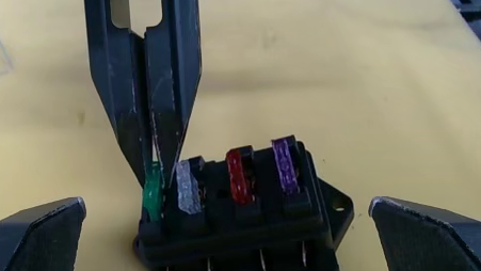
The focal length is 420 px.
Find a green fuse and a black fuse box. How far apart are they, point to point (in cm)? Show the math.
Green fuse: pixel (151, 189), depth ≈ 13.9 cm
Black fuse box: pixel (229, 251), depth ≈ 13.4 cm
Offset in the image plane ≈ 3.2 cm
Depth offset = 13.9 - 13.4 = 0.5 cm
Distance = sqrt(offset in the image plane^2 + depth offset^2) = sqrt(3.2^2 + 0.5^2) = 3.2 cm
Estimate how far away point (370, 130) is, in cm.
19.0
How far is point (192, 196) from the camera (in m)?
0.139
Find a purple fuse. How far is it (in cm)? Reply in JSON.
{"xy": [279, 146], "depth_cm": 14.3}
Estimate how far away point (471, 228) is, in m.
0.075
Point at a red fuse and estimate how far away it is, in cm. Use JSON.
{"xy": [242, 194], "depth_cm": 13.5}
